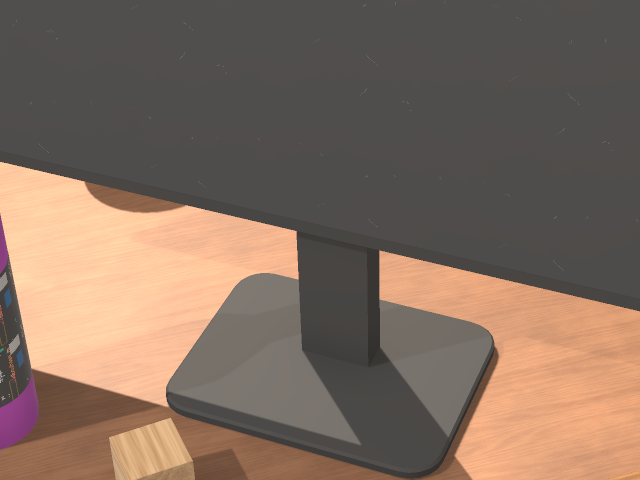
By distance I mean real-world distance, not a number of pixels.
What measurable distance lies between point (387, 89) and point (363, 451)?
0.890ft

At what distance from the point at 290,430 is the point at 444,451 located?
0.371 ft

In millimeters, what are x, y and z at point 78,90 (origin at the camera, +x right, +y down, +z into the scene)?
(-173, -107, 1085)

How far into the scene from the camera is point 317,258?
1.106 m

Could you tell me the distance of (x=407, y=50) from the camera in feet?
3.129

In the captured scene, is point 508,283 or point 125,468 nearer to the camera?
point 125,468

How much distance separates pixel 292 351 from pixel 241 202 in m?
0.144

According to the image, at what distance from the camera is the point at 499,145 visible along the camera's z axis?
38.18 inches

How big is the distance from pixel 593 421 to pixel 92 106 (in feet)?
1.421

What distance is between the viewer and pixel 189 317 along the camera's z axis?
4.002ft

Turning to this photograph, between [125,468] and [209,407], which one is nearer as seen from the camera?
[125,468]

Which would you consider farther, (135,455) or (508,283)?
(508,283)

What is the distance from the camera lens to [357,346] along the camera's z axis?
1.144m

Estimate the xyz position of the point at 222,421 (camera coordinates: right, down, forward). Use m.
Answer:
(-0.072, 0.134, 1.115)

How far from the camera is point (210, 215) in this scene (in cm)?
132.6

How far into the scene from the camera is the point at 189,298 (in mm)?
1238

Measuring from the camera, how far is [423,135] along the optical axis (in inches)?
38.93
